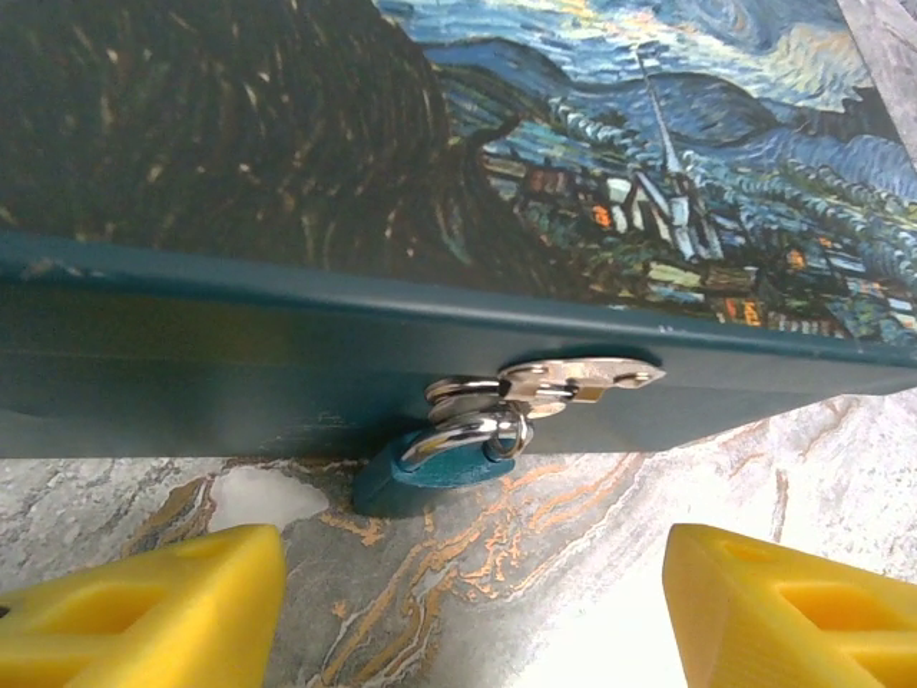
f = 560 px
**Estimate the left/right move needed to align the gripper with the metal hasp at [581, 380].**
Right by 1.3 centimeters.

